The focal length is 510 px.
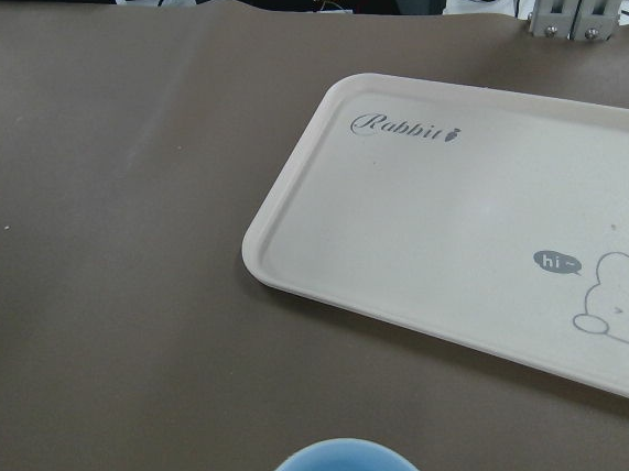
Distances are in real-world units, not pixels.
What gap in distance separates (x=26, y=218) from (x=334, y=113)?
0.274 metres

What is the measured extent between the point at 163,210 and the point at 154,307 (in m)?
0.088

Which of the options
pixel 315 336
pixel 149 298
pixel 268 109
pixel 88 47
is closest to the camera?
pixel 315 336

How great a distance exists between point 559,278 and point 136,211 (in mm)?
313

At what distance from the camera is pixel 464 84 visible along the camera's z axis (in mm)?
441

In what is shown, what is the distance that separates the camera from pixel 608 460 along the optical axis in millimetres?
263

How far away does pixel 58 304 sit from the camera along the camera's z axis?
36.6 cm

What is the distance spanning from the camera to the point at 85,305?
0.363m

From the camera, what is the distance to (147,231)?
0.395m

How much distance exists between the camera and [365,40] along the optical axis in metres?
0.497

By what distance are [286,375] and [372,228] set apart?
0.122m

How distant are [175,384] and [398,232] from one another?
18.1 cm

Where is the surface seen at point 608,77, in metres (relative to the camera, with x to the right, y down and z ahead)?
(0.240, -0.129, 0.421)

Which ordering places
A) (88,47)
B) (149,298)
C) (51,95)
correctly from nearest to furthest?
(149,298), (51,95), (88,47)

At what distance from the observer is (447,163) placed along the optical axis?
1.284 feet

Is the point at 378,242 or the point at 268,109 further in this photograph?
the point at 268,109

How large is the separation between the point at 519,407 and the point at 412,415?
5.9 centimetres

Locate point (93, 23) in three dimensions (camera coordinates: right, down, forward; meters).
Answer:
(-0.258, -0.247, 0.590)

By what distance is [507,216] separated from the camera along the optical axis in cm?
35.7

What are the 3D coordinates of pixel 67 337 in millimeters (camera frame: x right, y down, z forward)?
(-171, 71, 349)

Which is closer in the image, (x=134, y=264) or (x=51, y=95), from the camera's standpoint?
(x=134, y=264)

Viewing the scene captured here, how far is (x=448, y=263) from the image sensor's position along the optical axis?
341 mm

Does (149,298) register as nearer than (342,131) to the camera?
Yes
